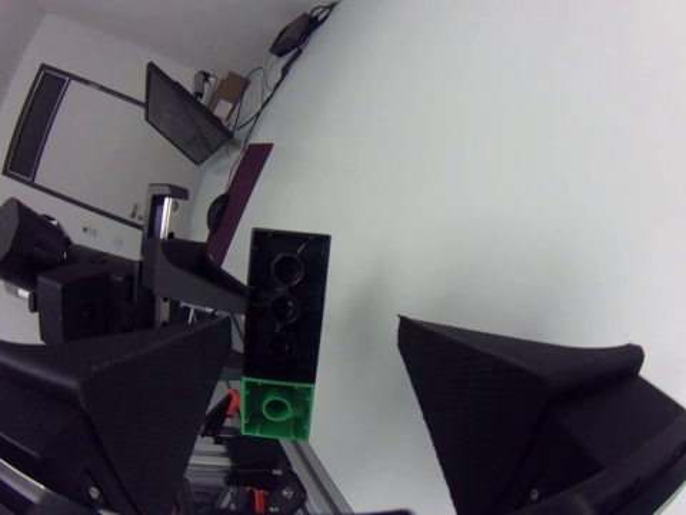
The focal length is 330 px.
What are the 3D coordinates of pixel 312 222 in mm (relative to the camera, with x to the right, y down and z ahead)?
(-47, -53, 492)

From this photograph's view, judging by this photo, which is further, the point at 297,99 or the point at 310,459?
the point at 297,99

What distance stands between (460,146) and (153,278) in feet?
0.973

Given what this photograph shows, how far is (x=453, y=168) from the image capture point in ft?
1.000

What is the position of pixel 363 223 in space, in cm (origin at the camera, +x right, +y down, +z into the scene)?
(2.5, -4.0, 39.1)

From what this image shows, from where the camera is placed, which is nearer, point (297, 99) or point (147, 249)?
point (147, 249)

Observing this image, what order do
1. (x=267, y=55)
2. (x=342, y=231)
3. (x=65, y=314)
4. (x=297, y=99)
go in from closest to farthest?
(x=65, y=314)
(x=342, y=231)
(x=297, y=99)
(x=267, y=55)

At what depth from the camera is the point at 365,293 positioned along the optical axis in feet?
1.159

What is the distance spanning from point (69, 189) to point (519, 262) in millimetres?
3039

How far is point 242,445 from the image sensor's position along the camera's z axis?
300mm

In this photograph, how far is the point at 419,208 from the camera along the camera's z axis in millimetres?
328

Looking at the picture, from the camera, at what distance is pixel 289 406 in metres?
0.131

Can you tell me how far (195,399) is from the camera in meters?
0.085

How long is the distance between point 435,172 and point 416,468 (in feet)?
0.935

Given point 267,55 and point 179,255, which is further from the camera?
point 267,55

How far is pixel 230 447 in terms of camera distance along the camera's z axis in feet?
0.967

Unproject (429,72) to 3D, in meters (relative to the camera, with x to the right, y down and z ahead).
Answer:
(0.120, -0.244, 0.373)

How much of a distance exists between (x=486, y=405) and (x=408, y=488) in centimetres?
23.3

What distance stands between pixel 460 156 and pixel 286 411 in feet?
0.913

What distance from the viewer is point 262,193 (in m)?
0.706

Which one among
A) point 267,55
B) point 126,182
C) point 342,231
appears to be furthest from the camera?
point 126,182

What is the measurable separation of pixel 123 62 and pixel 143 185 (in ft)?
3.598

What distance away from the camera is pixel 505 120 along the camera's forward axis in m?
0.265
